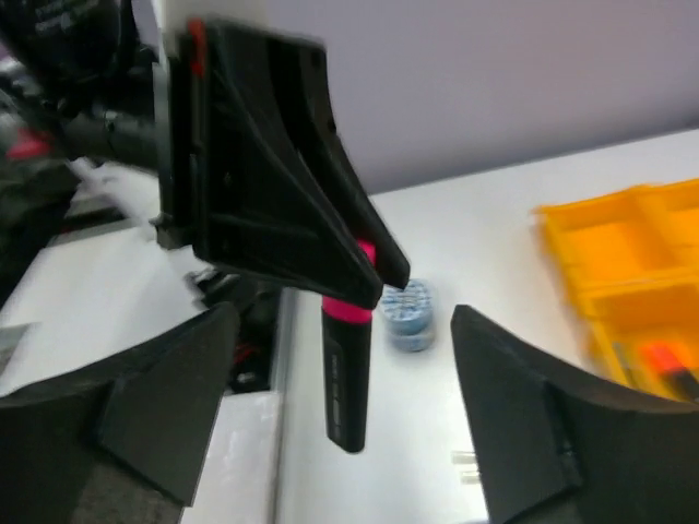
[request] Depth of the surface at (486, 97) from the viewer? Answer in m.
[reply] 0.673 meters
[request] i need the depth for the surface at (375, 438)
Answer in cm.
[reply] 48.5 centimeters
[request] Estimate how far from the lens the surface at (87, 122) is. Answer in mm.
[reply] 223 millimeters
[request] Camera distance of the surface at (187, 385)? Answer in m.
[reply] 0.111 meters
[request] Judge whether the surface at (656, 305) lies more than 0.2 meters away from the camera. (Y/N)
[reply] Y
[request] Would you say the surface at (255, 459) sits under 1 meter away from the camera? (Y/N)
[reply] Y
